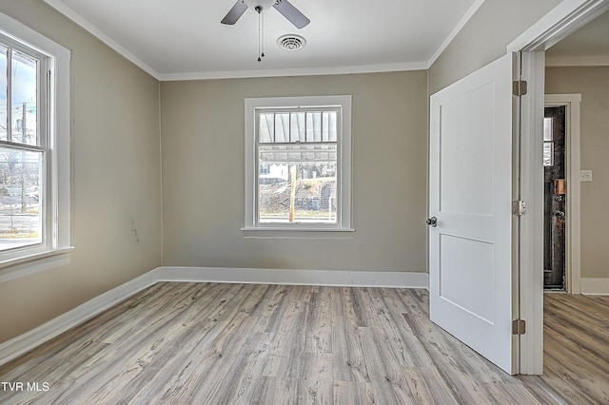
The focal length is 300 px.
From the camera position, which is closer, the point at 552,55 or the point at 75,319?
the point at 75,319

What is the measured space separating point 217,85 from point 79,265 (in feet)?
8.11

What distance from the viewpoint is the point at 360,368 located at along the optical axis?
6.31 ft

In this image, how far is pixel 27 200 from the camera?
2.22 meters

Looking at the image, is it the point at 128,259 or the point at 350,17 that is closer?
the point at 350,17

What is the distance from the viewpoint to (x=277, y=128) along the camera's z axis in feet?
12.2

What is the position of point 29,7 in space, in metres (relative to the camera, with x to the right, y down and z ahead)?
(-1.98, -1.41, 2.15)

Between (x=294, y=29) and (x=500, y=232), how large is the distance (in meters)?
2.39

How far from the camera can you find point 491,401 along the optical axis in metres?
1.62

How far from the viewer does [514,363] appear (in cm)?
186

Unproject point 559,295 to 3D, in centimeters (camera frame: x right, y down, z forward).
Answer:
(281, 102, 328)

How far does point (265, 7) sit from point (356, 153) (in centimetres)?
194

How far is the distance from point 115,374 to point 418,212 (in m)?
3.18

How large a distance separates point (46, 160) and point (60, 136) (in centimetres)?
22

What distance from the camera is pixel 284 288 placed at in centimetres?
352

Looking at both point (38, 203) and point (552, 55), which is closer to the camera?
point (38, 203)

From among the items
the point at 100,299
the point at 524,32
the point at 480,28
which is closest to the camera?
the point at 524,32

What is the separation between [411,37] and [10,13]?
3.19 metres

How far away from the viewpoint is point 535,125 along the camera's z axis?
1810 mm

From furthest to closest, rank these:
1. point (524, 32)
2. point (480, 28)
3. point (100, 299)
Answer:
point (100, 299) > point (480, 28) > point (524, 32)

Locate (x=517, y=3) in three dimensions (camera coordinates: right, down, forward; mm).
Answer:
(1329, -1246, 1858)

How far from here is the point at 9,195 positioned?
83.0 inches

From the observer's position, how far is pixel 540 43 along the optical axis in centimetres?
171
